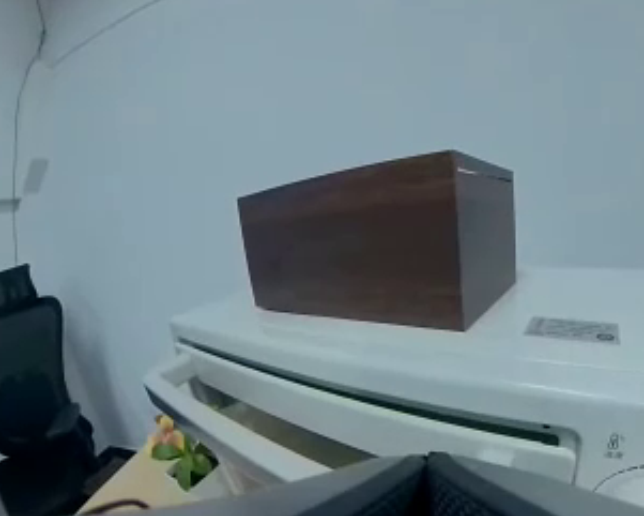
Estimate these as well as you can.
Compute the depth of pixel <371, 388> in camera coordinates. [mm]
~153 mm
Calculate the distance from pixel <300, 198> to pixel <371, 388>. [mm]
~138 mm
How far does the camera sit from pixel <236, 84>? [mm]
~962 mm
For pixel <439, 266> and pixel <208, 251>, whose distance to the camera is larger?
pixel <208, 251>
Quick one: depth of pixel <317, 76>? [mm]
~807 mm
